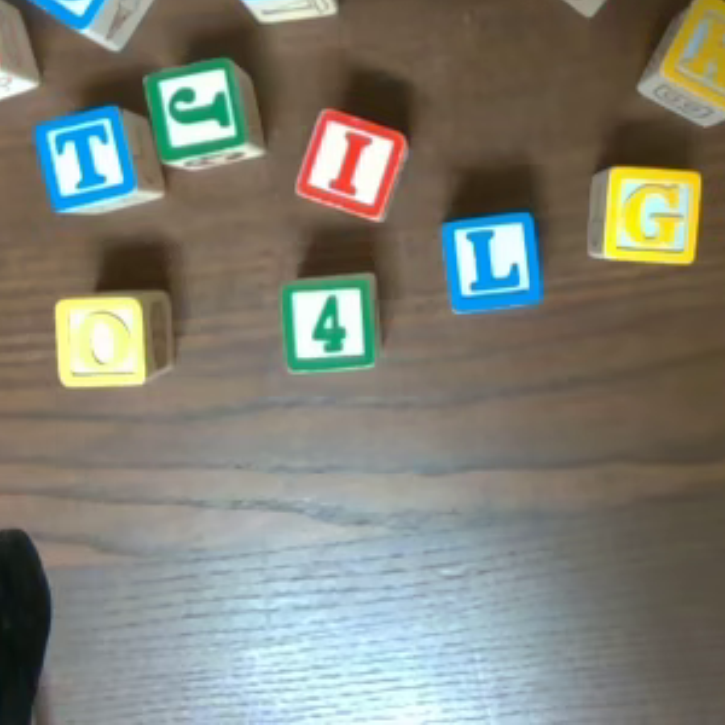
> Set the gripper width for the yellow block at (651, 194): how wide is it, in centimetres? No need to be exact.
about 3 cm
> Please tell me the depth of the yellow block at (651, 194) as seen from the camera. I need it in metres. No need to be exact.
about 0.26 m
